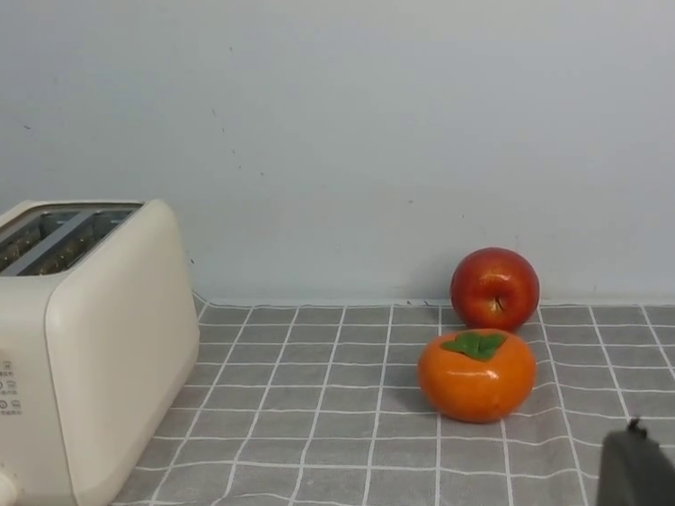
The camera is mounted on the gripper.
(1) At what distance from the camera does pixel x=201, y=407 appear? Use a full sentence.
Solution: From where the picture was taken, pixel x=201, y=407 is about 66.3 cm away.
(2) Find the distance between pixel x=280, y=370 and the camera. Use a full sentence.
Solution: The picture puts pixel x=280, y=370 at a depth of 71.4 cm.
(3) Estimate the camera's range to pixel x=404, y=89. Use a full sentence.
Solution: The estimated depth of pixel x=404, y=89 from the camera is 75.5 cm.
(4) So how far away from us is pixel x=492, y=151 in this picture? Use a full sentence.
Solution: The depth of pixel x=492, y=151 is 76.5 cm.
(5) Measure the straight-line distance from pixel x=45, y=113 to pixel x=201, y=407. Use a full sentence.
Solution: From pixel x=45, y=113 to pixel x=201, y=407 it is 35.2 cm.
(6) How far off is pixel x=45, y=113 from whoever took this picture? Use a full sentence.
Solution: Pixel x=45, y=113 has a depth from the camera of 81.6 cm.
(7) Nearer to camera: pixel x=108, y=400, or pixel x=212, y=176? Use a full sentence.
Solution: Between pixel x=108, y=400 and pixel x=212, y=176, the one that comes first in depth is pixel x=108, y=400.
